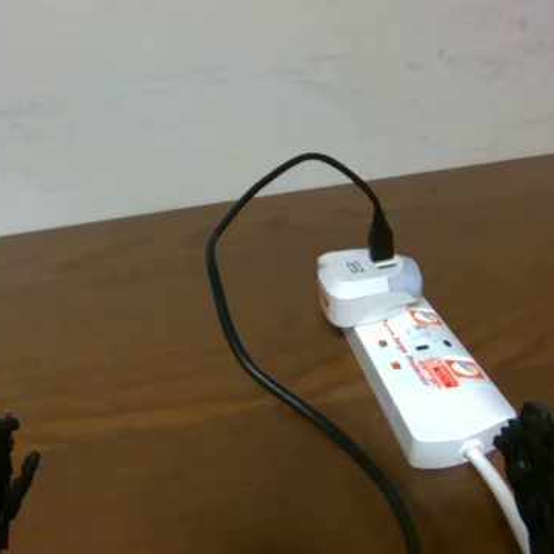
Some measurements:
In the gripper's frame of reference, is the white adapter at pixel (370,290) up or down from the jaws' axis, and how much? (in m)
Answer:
Down 0.078 m.
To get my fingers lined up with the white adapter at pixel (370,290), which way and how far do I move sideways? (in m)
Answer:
Right 0.081 m.
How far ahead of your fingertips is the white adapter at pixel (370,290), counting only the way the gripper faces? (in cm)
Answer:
23.2 cm.
